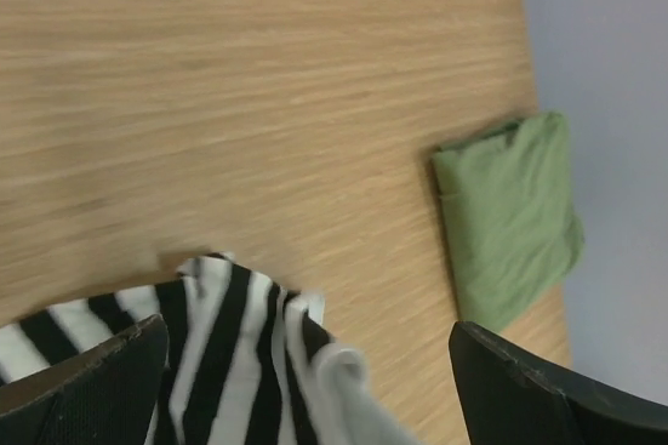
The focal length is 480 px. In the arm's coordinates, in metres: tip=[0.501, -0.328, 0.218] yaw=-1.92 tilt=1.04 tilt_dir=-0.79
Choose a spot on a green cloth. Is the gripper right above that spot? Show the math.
Green cloth: pixel (513, 228)
Spot straight below the gripper: (150, 303)
Offset right in the picture ≈ 0.365 m
Offset up in the picture ≈ 0.067 m
Picture right, in the arm's axes = (cos(yaw), sin(yaw)) = (cos(-1.92), sin(-1.92)) = (-0.342, -0.940)
Picture up, in the arm's axes = (-sin(yaw), cos(yaw)) = (0.940, -0.342)
Move = offset right × picture right + offset up × picture up = 0.365 × (-0.342, -0.940) + 0.067 × (0.940, -0.342) = (-0.062, -0.366) m
Target = tip + move = (0.501, -0.328) + (-0.062, -0.366) = (0.439, -0.694) m
Distance to move = √((-0.062)² + (-0.366)²) = 0.371 m
Lined up (within 0.02 m)? 0.371 ≥ 0.02, so no
